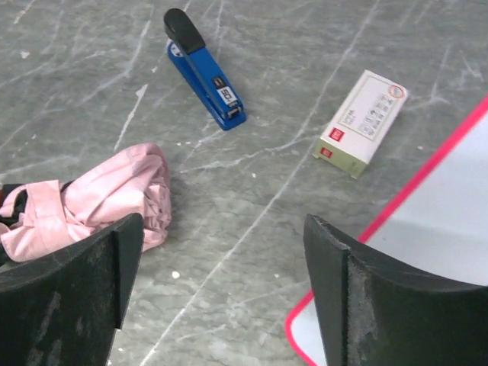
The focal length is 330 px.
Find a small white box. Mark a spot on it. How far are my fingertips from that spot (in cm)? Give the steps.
Where the fingertips would meet: pixel (222, 223), depth: about 14.9 cm
Small white box: pixel (361, 122), depth: about 34.5 cm
Ahead = object depth - fingertip depth = 34.5 - 14.9 = 19.6 cm
Right of the fingertips: about 13.8 cm
Down from the fingertips: about -8.0 cm
Distance = sqrt(ahead^2 + right^2 + down^2) = sqrt(19.6^2 + 13.8^2 + (-8.0)^2) = 25.3 cm
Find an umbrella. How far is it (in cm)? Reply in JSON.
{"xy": [89, 202], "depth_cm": 28.2}
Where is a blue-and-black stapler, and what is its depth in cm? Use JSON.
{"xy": [204, 69], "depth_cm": 36.5}
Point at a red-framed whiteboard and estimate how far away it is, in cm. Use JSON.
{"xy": [486, 191], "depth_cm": 18.1}
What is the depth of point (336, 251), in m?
0.10
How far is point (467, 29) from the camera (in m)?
0.44
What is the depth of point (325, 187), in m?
0.35
